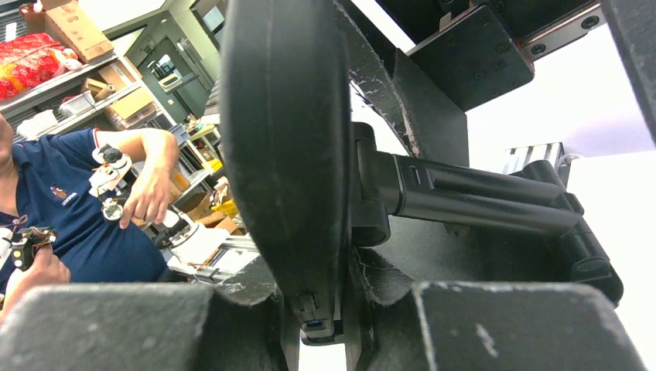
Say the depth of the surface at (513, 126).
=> 24.2 inches
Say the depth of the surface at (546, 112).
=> 22.3 inches
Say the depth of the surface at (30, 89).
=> 98.6 inches
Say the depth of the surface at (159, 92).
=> 217.0 inches
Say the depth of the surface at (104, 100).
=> 113.7 inches
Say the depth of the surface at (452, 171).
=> 5.1 inches
